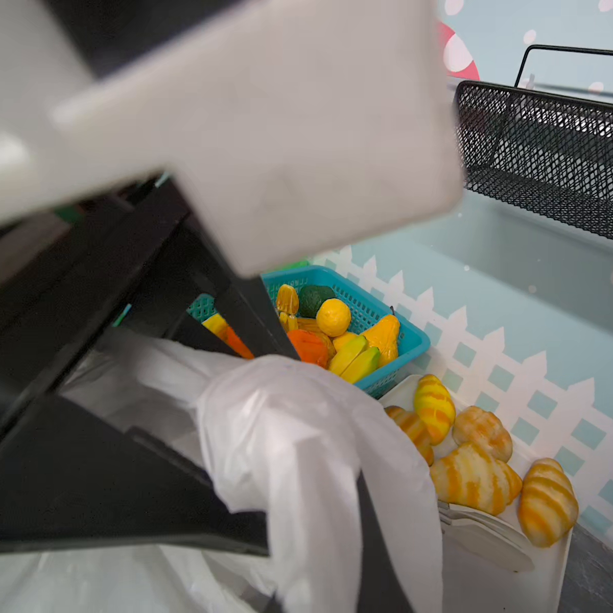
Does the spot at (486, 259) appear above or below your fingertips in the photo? Above
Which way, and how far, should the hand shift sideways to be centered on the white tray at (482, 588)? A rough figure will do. Right by 143 millimetres
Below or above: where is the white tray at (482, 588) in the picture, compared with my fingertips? Below
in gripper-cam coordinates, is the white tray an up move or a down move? Down
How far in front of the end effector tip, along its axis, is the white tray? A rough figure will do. 117 millimetres
